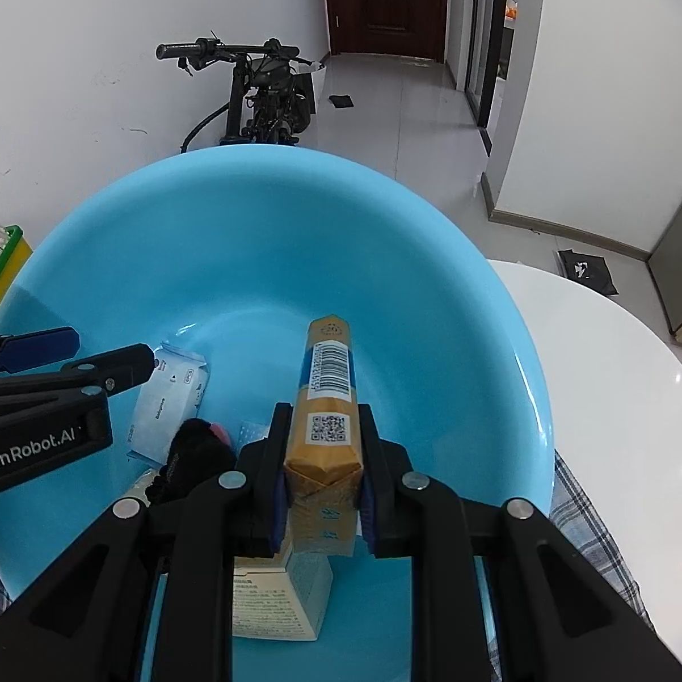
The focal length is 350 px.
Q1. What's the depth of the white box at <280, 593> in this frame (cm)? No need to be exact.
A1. About 13 centimetres

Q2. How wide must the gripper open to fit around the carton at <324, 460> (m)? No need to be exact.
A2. About 0.02 metres

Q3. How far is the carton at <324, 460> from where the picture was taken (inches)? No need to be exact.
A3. About 3 inches

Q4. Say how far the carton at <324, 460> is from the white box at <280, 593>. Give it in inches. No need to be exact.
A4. About 4 inches

